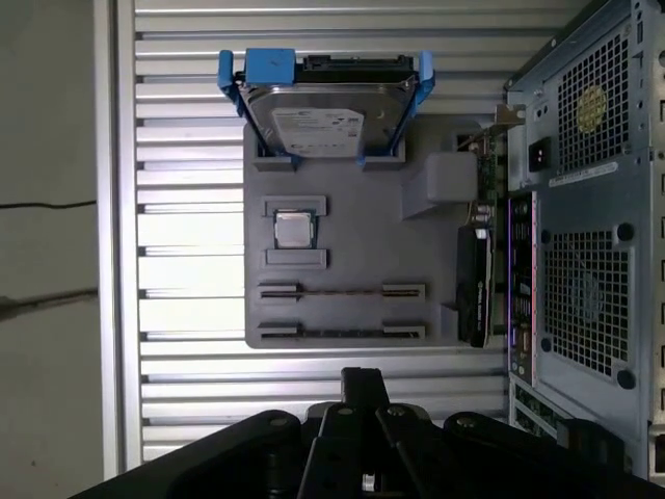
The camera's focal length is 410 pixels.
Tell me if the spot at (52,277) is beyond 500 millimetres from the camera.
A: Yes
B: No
A
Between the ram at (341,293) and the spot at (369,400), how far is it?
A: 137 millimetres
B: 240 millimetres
B
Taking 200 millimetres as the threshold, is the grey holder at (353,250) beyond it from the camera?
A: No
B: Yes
B
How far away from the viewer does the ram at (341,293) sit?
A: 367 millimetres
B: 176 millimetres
A
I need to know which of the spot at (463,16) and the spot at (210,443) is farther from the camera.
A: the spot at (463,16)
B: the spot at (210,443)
A
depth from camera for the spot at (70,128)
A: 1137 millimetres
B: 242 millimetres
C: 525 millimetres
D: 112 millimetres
A
